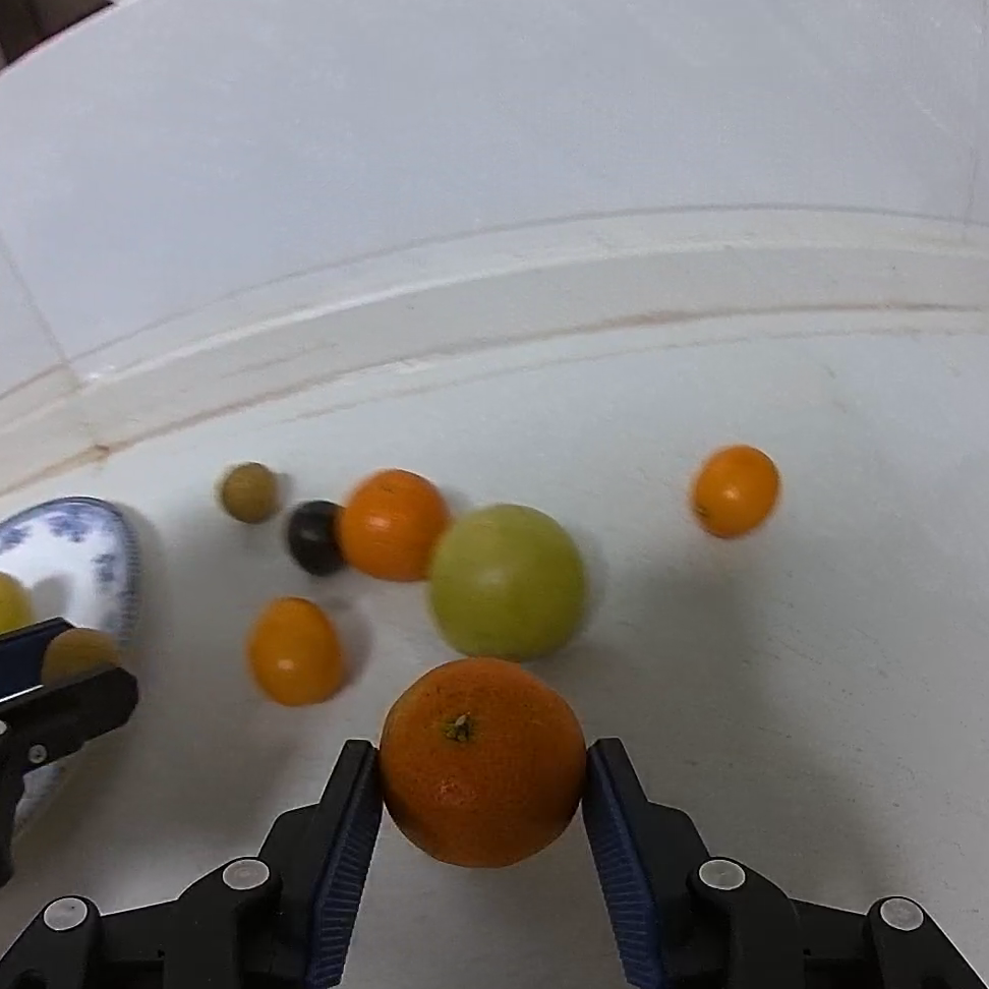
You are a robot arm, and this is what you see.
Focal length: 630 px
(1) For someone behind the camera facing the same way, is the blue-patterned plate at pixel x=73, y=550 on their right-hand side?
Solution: no
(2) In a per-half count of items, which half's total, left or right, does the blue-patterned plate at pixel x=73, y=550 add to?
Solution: left
